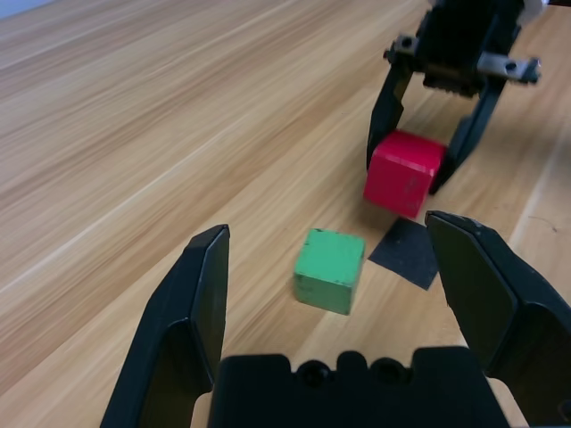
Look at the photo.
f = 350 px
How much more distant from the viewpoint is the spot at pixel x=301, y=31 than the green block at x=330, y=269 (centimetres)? 31.4 centimeters
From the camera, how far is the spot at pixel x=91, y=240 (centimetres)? 31.4 centimeters
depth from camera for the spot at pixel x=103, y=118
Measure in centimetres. 42.5 centimeters
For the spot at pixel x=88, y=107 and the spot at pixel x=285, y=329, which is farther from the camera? The spot at pixel x=88, y=107
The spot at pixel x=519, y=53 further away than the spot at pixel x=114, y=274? Yes
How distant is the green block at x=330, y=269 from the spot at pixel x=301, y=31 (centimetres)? 45.0 centimeters
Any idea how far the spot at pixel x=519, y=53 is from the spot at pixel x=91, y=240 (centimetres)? 55.9 centimeters
